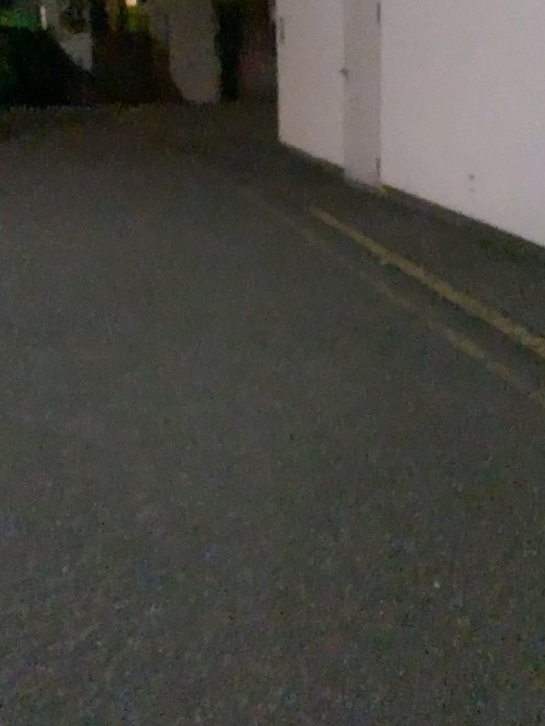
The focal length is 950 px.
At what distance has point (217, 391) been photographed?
12.9 feet

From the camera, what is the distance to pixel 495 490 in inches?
123

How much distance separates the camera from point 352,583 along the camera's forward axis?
2595 mm

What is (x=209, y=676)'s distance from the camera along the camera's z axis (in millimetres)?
2217

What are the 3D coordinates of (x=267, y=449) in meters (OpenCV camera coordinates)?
(-0.02, 0.31, 3.41)

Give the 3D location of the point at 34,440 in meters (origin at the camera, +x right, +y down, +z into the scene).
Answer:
(-0.87, 0.28, 3.49)

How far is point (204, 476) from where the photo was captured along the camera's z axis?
3209mm

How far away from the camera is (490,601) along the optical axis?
2.53 meters

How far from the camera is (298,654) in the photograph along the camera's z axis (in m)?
2.30

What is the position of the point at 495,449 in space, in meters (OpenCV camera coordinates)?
(0.78, 0.30, 3.43)

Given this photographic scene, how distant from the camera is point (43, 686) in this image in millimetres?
2182

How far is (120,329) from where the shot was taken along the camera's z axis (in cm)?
472
